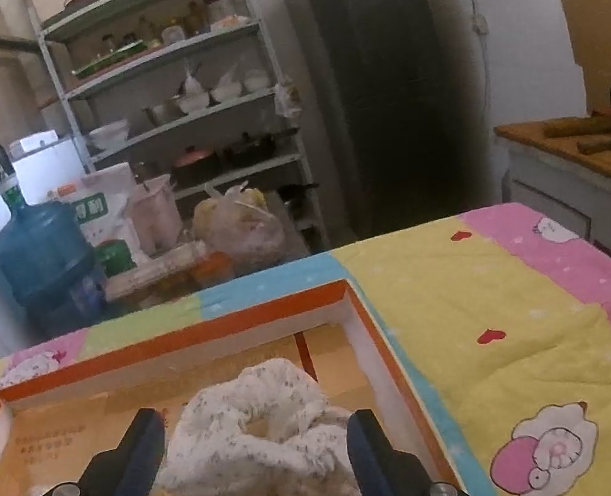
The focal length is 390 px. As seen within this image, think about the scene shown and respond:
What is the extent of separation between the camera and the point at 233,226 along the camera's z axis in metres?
1.00

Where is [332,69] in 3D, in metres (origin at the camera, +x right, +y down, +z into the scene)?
(0.134, -0.782, 1.565)

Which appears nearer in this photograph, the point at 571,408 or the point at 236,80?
the point at 571,408

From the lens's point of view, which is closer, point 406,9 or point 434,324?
point 434,324

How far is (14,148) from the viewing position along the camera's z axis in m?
1.08

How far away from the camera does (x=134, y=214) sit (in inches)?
48.61

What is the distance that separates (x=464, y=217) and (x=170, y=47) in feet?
5.47

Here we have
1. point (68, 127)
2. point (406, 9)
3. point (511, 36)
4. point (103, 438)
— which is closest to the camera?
point (103, 438)

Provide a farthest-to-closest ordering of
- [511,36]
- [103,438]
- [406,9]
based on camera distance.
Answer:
[406,9] → [511,36] → [103,438]

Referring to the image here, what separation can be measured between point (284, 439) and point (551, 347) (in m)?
0.16

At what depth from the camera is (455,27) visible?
5.285ft

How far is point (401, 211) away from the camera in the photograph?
1.86 m

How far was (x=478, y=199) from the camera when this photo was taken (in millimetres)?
1958

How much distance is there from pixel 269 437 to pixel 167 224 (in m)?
1.28

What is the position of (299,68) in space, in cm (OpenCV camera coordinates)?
(-0.6, -98.2, 195.0)

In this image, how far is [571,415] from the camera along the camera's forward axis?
0.485 ft

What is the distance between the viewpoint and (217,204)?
3.668 feet

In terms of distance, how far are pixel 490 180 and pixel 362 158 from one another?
70.3 centimetres

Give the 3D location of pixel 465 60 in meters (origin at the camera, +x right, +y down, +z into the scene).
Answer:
(0.805, -0.959, 1.658)

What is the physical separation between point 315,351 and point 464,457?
117mm

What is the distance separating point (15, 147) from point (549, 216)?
5.504 ft

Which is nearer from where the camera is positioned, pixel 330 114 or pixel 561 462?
pixel 561 462

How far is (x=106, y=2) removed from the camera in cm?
137.7
